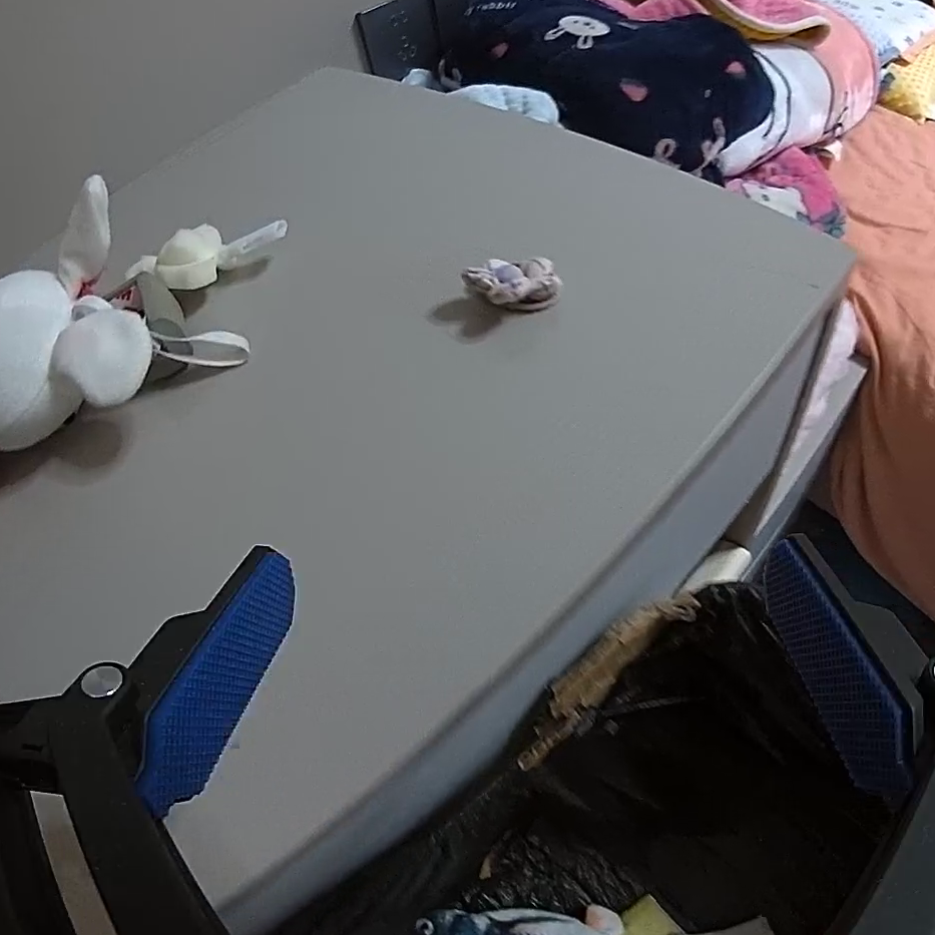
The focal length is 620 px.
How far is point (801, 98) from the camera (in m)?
0.604
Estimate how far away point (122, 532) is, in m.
0.209
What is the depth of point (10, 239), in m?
0.365
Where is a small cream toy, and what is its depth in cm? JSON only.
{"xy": [191, 259], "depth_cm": 28.0}
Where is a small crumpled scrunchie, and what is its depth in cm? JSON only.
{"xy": [514, 283], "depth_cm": 24.9}
